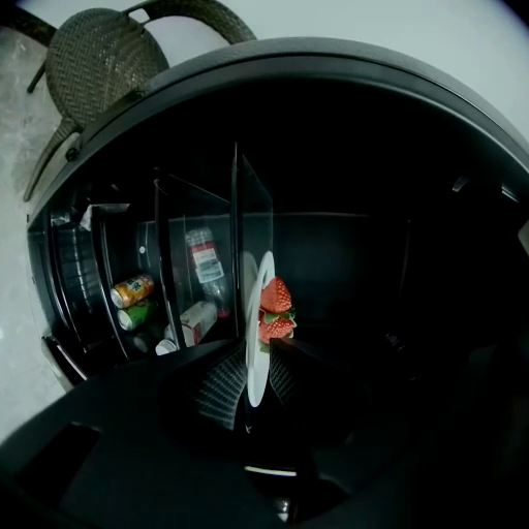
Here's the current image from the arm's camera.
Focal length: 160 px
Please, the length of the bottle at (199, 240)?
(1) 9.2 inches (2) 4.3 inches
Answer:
1
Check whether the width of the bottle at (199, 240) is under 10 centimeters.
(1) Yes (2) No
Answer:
1
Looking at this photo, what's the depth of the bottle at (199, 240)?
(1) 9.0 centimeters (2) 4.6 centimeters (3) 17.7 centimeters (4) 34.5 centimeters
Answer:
4
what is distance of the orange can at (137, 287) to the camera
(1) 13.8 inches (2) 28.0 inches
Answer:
1
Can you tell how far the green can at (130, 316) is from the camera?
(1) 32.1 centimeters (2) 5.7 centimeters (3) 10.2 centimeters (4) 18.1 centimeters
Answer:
1
